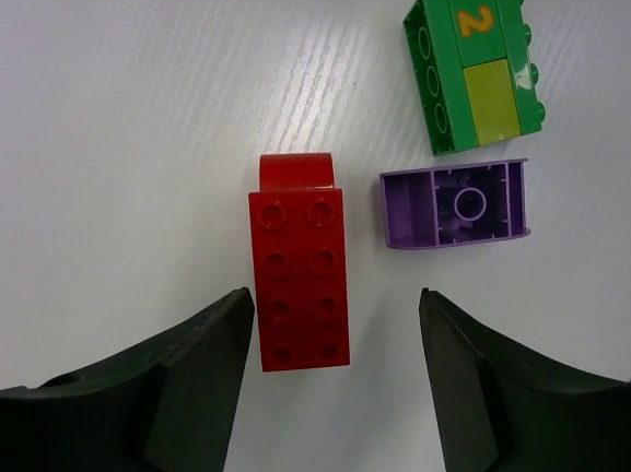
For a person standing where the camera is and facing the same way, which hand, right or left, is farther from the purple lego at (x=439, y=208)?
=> left
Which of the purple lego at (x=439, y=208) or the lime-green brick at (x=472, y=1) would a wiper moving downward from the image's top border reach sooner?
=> the lime-green brick
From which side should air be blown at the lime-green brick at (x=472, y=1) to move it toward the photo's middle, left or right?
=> right
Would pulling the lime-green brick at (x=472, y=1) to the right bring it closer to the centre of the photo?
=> no
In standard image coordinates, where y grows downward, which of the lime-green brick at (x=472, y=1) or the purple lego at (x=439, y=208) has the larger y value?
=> the purple lego
